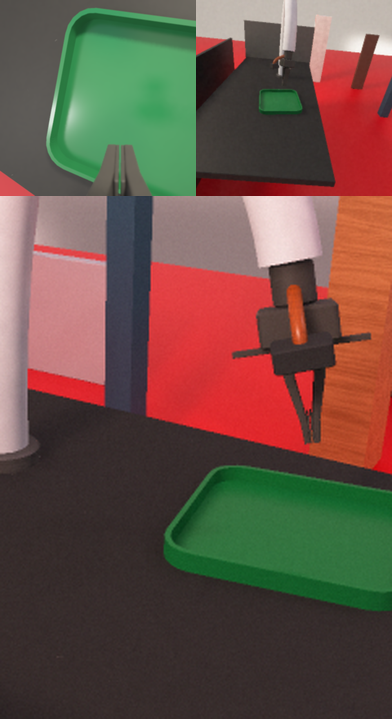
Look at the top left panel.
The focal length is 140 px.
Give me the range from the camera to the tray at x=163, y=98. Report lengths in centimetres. 16.9 cm
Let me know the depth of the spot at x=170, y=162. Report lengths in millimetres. 172 mm
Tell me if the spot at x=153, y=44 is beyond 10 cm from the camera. yes
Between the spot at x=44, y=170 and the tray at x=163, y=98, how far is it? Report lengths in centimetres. 22.2 cm
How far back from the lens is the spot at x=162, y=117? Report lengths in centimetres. 17.2 cm
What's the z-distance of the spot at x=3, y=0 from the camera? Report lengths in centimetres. 25.4 cm
